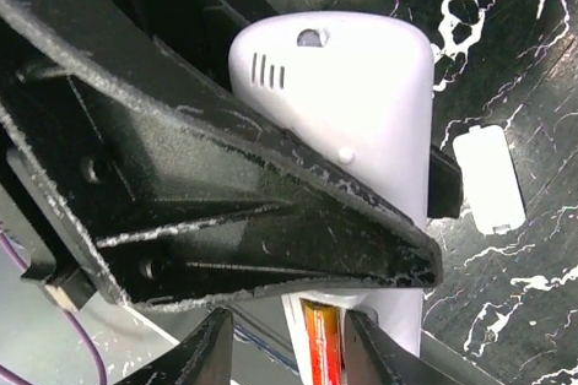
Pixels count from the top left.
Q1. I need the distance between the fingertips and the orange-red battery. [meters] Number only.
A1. 0.012

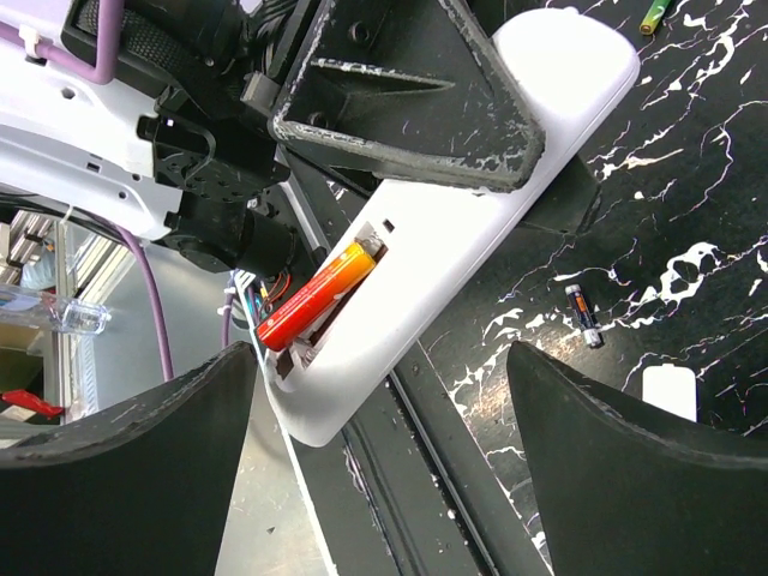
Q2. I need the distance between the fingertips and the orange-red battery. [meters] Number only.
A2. 0.029

